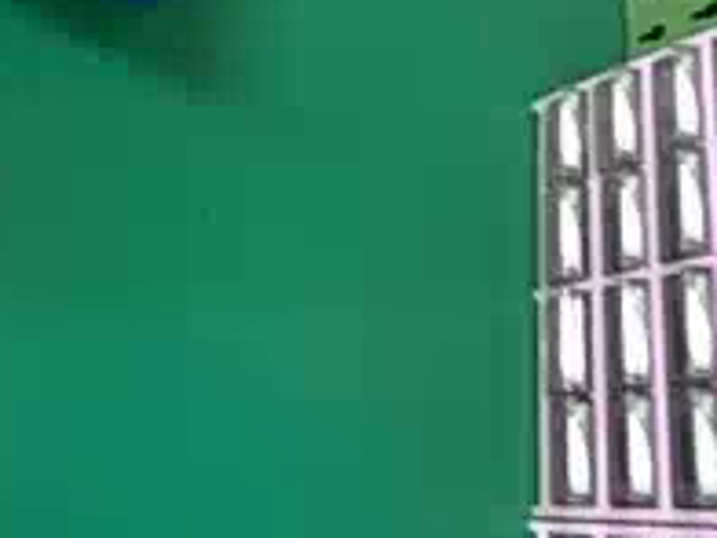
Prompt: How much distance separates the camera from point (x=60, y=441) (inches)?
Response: 13.0in.

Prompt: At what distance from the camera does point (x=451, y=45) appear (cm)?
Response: 60.0cm.

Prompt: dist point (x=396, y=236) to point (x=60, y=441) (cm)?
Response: 25.9cm.

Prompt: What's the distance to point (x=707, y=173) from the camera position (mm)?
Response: 542mm.

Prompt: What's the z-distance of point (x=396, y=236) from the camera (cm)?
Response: 51.6cm.

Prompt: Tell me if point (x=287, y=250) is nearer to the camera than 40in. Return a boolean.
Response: True

